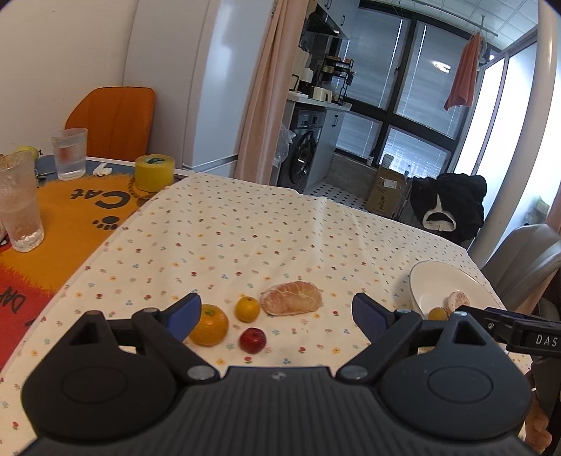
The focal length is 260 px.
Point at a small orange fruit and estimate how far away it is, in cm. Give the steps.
Location: (248, 307)
Edges: (241, 320), (253, 297)
Apparent size = sqrt((253 - 241)^2 + (320 - 297)^2) = 26 px
Actual size: about 2.6 cm
Distance from the camera = focal length * actual size / apparent size = 260 * 2.6 / 26 = 26.0 cm
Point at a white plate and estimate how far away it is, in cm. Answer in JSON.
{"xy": [433, 281], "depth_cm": 35.8}
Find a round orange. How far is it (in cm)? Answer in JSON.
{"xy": [211, 330], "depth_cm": 21.0}
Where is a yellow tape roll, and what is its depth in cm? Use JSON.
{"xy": [153, 170], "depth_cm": 42.1}
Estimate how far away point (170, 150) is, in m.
0.933
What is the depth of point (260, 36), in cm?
90.1
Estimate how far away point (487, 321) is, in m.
0.140
